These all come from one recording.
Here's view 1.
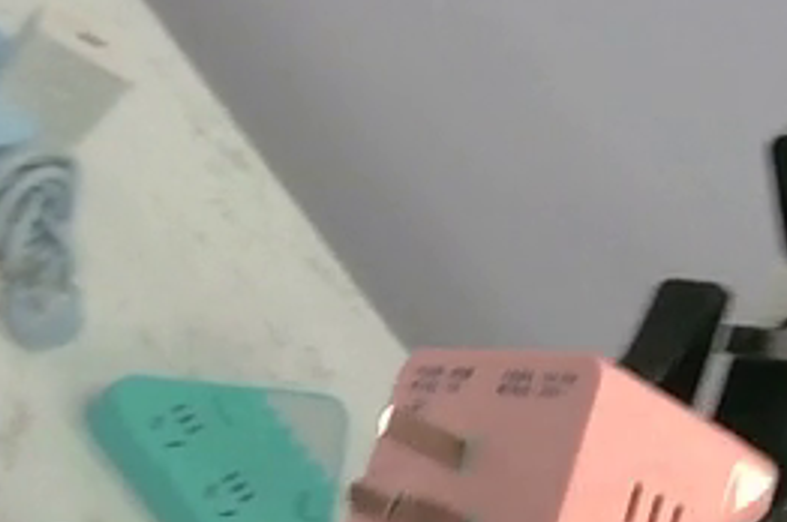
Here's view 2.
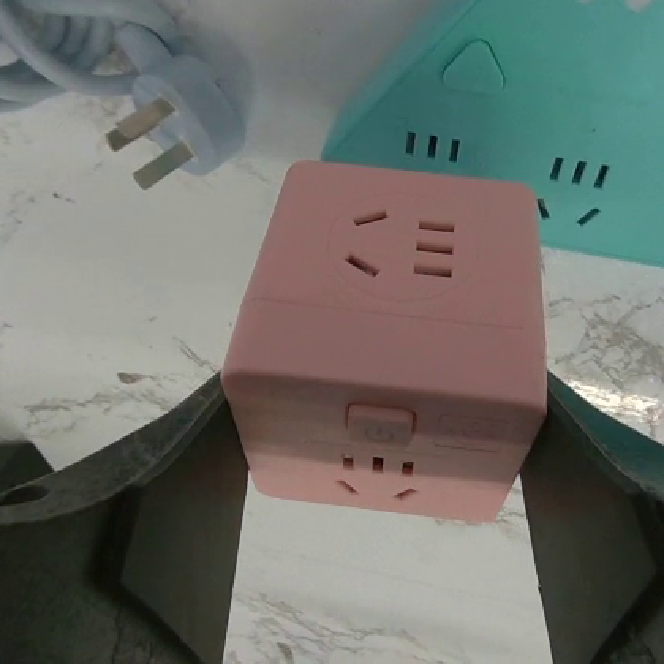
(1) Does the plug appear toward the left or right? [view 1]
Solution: right
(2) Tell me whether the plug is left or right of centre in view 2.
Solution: left
